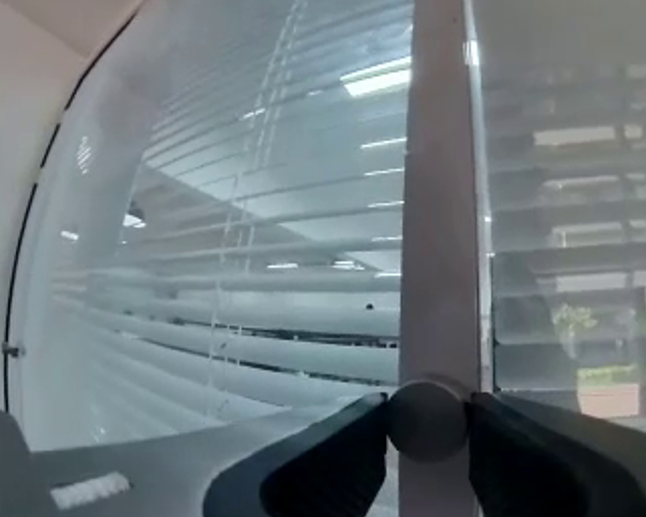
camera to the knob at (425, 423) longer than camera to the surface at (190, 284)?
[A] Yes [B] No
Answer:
B
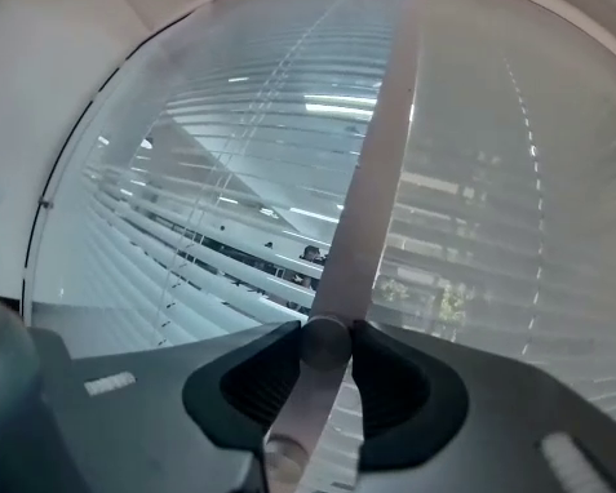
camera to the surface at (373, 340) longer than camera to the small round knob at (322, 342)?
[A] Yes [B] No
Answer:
B
